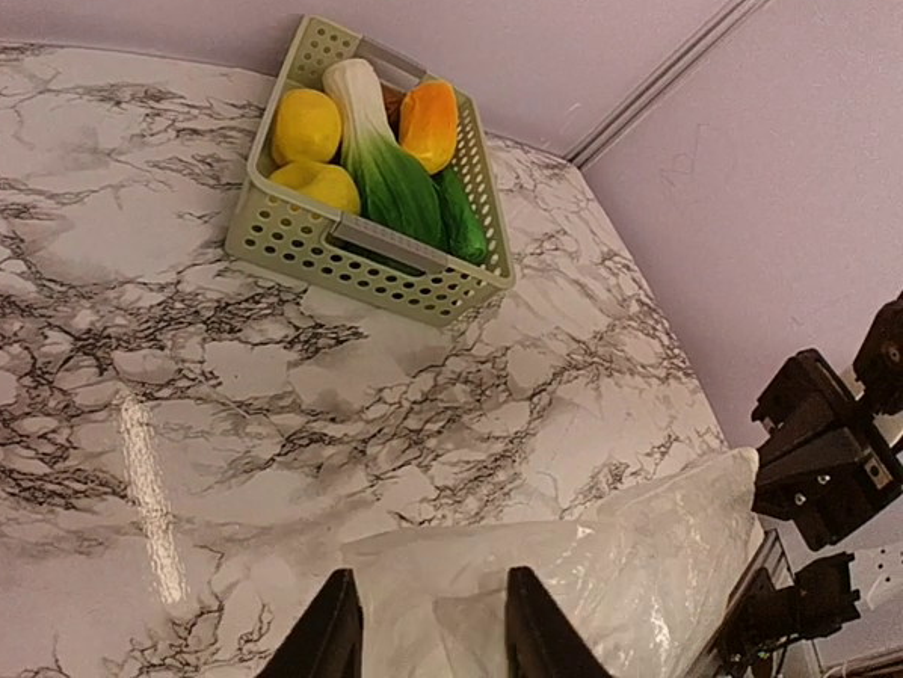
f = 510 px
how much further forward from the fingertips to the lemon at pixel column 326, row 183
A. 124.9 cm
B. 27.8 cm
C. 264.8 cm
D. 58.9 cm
B.
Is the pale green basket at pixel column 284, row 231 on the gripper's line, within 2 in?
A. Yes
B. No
B.
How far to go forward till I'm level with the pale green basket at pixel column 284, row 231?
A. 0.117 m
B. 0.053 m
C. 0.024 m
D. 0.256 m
D.
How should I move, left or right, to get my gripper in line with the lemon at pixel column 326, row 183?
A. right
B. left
B.
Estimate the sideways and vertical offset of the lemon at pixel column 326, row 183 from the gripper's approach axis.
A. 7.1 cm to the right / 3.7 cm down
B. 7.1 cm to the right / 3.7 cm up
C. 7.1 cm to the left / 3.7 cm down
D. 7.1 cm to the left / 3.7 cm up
D.
